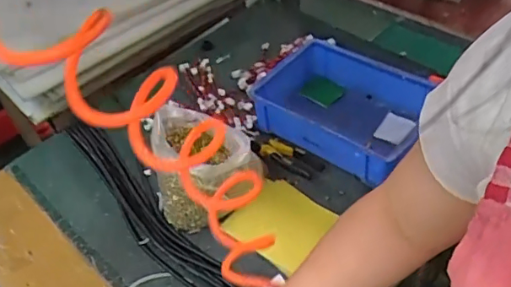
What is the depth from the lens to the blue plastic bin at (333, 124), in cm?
96.2
